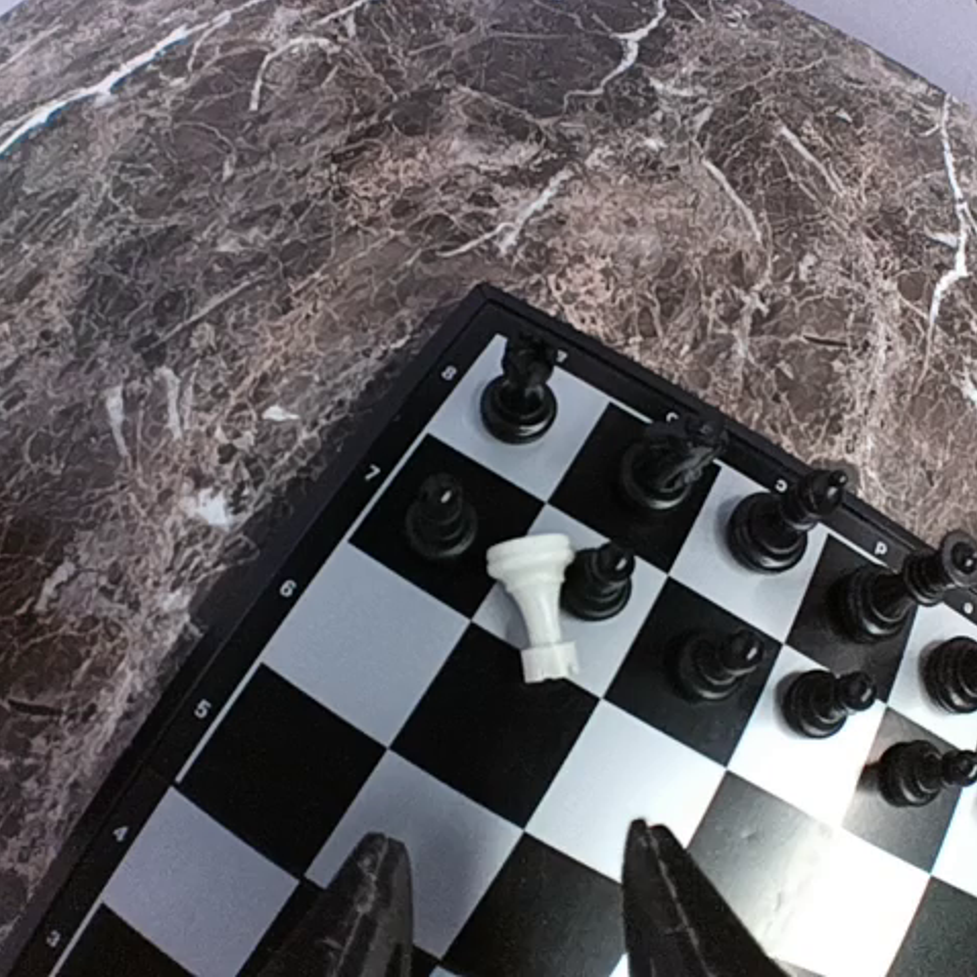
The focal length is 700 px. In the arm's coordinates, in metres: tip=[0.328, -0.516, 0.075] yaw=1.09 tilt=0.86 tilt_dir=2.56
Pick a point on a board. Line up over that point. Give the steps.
Board: at (352, 706)
Where the gripper would land: (496, 844)
Error right in the picture ≈ -0.029 m
Error up in the picture ≈ 0.028 m
Picture right, in the arm's axes = (cos(yaw), sin(yaw)) = (cos(1.09), sin(1.09)) = (0.462, 0.887)
Picture up, in the arm's axes = (-sin(yaw), cos(yaw)) = (-0.887, 0.462)
Move = error right * picture right + error up * picture up = -0.029 * (0.462, 0.887) + 0.028 * (-0.887, 0.462) = (-0.038, -0.013) m
Target = tip + move = (0.328, -0.516) + (-0.038, -0.013) = (0.290, -0.529) m
Length of the move = sqrt((-0.038)^2 + (-0.013)^2) = 0.040 m
Lined up already (within 0.02 m)? 0.040 >= 0.02, so no
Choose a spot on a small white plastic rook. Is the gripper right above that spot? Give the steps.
Small white plastic rook: at (530, 567)
Where the gripper would land: (496, 844)
Error right in the picture ≈ 0.005 m
Error up in the picture ≈ 0.053 m
Picture right, in the arm's axes = (cos(yaw), sin(yaw)) = (cos(1.09), sin(1.09)) = (0.462, 0.887)
Picture up, in the arm's axes = (-sin(yaw), cos(yaw)) = (-0.887, 0.462)
Move = error right * picture right + error up * picture up = 0.005 * (0.462, 0.887) + 0.053 * (-0.887, 0.462) = (-0.045, 0.029) m
Target = tip + move = (0.328, -0.516) + (-0.045, 0.029) = (0.283, -0.487) m
Length of the move = sqrt((-0.045)^2 + 0.029^2) = 0.054 m
Lined up (within 0.02 m)? 0.054 >= 0.02, so no
